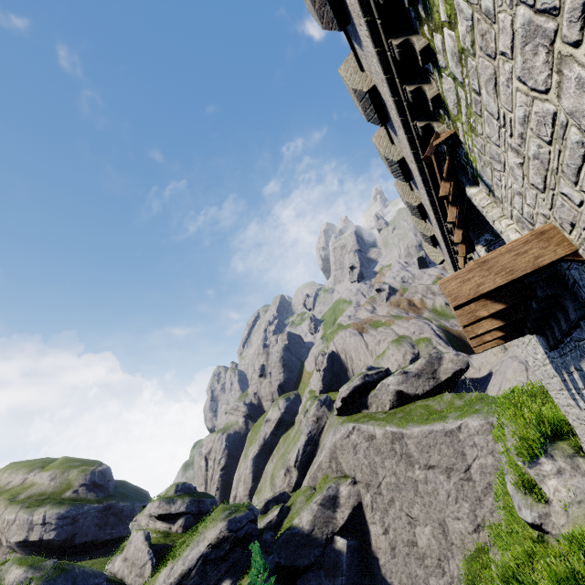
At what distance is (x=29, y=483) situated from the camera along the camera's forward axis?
50688mm

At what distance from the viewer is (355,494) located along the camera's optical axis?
35344 mm

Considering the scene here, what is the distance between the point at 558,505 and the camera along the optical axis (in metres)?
12.9

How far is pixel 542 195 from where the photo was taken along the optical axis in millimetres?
4254

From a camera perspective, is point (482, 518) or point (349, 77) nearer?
point (349, 77)

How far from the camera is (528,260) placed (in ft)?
14.6

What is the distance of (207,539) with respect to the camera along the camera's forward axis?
91.5 ft

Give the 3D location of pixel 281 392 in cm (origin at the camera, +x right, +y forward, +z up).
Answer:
(-308, 7888, -2699)

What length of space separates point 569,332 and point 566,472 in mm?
11848

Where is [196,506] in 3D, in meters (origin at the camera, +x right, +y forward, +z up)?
(-12.29, 37.28, -27.32)

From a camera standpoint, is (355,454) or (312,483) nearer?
(355,454)

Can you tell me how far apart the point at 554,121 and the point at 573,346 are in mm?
5868

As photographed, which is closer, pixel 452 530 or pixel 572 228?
pixel 572 228

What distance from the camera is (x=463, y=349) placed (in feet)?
191

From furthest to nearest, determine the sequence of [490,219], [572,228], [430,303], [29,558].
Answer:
1. [430,303]
2. [29,558]
3. [490,219]
4. [572,228]

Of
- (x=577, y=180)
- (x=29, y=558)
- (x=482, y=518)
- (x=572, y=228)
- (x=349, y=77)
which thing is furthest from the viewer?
(x=29, y=558)

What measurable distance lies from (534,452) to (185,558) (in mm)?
30529

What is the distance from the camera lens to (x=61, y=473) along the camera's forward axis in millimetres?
51094

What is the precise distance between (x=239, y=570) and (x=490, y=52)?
3863cm

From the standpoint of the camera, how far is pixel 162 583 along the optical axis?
26438 mm

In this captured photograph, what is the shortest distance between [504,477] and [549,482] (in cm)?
1293

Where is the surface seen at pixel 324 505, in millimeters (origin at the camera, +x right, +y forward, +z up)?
(3733, 34625, -25157)

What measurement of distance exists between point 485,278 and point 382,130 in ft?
28.9
